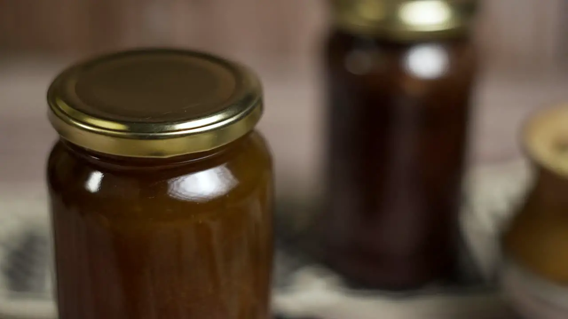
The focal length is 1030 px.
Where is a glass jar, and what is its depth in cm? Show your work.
Pixel: (159, 188)
Endpoints: (145, 52), (175, 317)
Apparent span = sqrt((175 - 145)^2 + (317 - 52)^2) = 267 px
True span: about 8.7 cm
Depth = focal length * true span / apparent span = 1030 * 8.7 / 267 = 33.6 cm
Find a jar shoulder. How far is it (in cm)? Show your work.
Pixel: (163, 180)
Endpoints: (49, 183), (270, 175)
Apparent span = sqrt((270 - 49)^2 + (183 - 175)^2) = 221 px
True span: about 7.2 cm
Depth = focal length * true span / apparent span = 1030 * 7.2 / 221 = 33.6 cm
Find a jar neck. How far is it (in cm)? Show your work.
Pixel: (149, 160)
Endpoints: (67, 148), (241, 143)
Apparent span = sqrt((241 - 67)^2 + (148 - 143)^2) = 174 px
True span: about 5.5 cm
Depth = focal length * true span / apparent span = 1030 * 5.5 / 174 = 32.6 cm
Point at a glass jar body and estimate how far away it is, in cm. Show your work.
Pixel: (396, 157)
Endpoints: (389, 287), (400, 44)
Apparent span = sqrt((400 - 389)^2 + (287 - 44)^2) = 243 px
True span: about 10.7 cm
Depth = focal length * true span / apparent span = 1030 * 10.7 / 243 = 45.4 cm
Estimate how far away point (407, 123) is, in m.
0.436
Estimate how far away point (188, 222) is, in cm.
32.8
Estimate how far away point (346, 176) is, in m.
0.463
